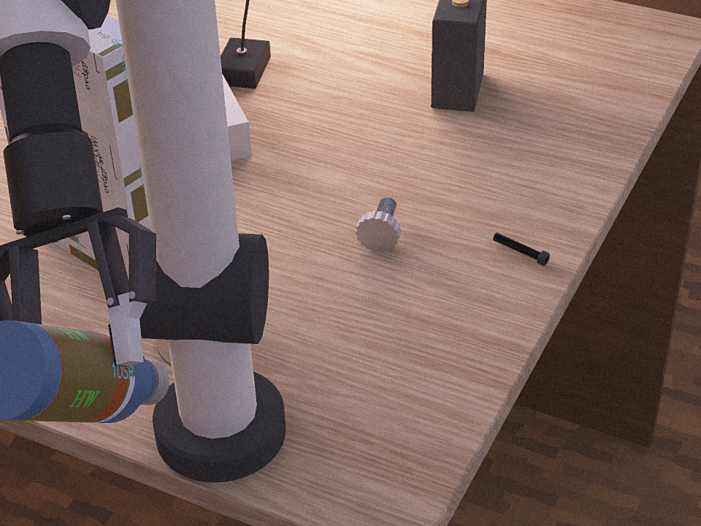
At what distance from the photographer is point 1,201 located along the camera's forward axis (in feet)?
5.120

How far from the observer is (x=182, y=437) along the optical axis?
4.025 feet

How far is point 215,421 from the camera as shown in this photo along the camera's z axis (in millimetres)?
1210

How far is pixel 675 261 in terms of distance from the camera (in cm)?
209.9

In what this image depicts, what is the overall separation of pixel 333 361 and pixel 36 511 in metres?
1.136

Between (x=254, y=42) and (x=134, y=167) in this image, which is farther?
(x=254, y=42)

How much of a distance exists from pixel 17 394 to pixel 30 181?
0.468ft

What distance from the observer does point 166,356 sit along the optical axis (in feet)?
4.434

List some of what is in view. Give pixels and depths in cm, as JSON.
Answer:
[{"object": "bolt", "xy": [523, 249], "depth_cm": 145.4}]

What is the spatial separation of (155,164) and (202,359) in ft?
0.664

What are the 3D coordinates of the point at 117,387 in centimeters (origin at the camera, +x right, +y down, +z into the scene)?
(-13.8, 7.4, 79.8)

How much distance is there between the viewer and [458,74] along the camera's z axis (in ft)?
5.388

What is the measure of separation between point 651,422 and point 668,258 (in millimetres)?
366

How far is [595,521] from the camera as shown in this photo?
7.388 feet

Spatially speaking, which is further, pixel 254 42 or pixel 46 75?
pixel 254 42

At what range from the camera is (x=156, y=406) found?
1.259 meters

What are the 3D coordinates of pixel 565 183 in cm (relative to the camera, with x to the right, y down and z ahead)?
(24.9, -9.2, 155.8)

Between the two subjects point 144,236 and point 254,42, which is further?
point 254,42
